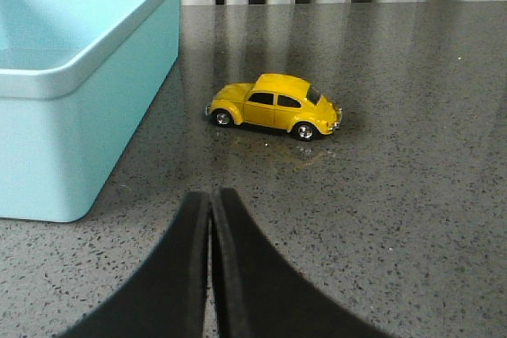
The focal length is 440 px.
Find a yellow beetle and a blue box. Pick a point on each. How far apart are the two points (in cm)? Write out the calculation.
Yellow beetle: at (278, 101), depth ≈ 34.8 cm
Blue box: at (55, 56), depth ≈ 52.9 cm
Difference in the image plane ≈ 25.0 cm
Depth difference = 52.9 - 34.8 = 18.1 cm
Total distance = sqrt(difference in the image plane^2 + depth difference^2) = sqrt(25.0^2 + 18.1^2) = 30.9 cm
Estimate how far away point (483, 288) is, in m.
0.22
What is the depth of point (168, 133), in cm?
36.6
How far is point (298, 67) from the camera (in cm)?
49.5
